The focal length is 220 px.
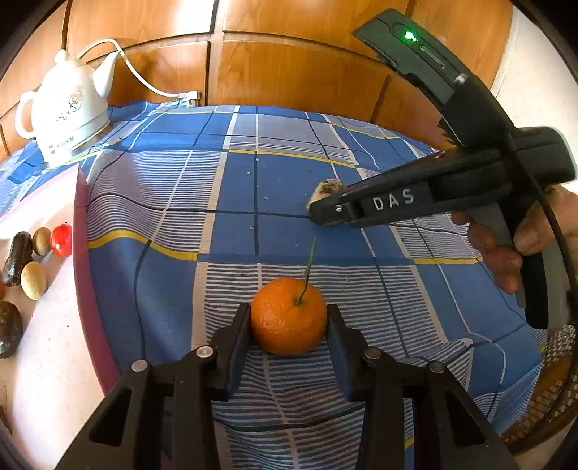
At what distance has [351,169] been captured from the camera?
267 mm

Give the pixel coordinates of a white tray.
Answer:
(43, 379)

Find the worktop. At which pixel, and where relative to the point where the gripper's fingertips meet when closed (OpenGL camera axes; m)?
[231,188], offset (-0.052, 0.094, -0.067)

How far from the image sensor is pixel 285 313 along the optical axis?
0.324ft

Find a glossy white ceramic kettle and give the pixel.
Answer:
[65,112]

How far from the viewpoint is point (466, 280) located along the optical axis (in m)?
0.180

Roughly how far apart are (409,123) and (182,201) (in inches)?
23.08

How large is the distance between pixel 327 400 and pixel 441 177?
0.115 meters

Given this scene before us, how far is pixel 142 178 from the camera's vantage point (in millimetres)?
180

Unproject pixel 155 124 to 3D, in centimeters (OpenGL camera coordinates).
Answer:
(-20.6, 19.9, -26.2)

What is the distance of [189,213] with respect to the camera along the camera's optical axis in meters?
0.168

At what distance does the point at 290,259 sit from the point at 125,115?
0.463 m

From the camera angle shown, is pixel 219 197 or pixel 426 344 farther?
pixel 219 197

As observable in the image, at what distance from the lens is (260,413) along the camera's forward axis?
8.3cm

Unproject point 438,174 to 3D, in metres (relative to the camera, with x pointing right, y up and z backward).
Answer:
(0.057, 0.029, -0.065)

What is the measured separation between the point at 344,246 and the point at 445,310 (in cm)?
10.9

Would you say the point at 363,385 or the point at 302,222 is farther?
the point at 302,222

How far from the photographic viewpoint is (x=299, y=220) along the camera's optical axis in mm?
187

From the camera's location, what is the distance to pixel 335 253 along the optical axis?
17.1cm
